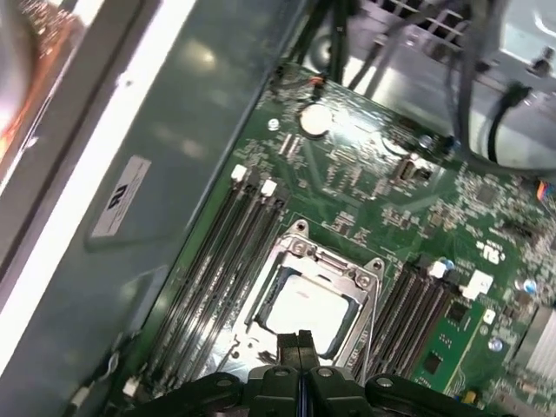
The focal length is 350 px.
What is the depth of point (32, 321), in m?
0.08
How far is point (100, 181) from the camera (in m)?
0.08
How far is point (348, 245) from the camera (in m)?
0.23
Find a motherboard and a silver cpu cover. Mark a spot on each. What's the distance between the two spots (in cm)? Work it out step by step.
Motherboard: pixel (346, 228), depth ≈ 22.6 cm
Silver cpu cover: pixel (309, 288), depth ≈ 21.7 cm
Gap across the image ≈ 4.5 cm
Depth gap = 22.6 - 21.7 = 0.9 cm
Distance = √(gap across the image² + depth gap²) = √(4.5² + 0.9²) = 4.6 cm
